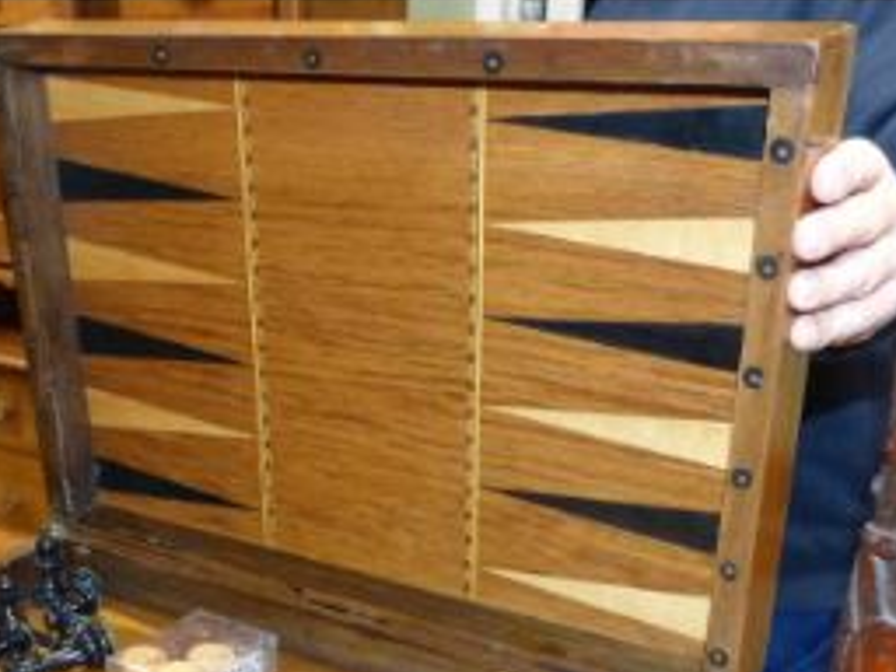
At what distance from the camera does the open box lid appear, in millimeters? Answer in JSON.
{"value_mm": 844}
At what distance from the camera does the point at (327, 124) appear, in millimeters? Answer in JSON.
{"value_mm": 839}
At what distance from the camera does the point at (390, 544) appear, in millimeters? Answer in JSON.
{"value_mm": 901}
At what distance from the camera does the point at (386, 551) appear, in millimeters? Answer in JSON.
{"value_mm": 905}
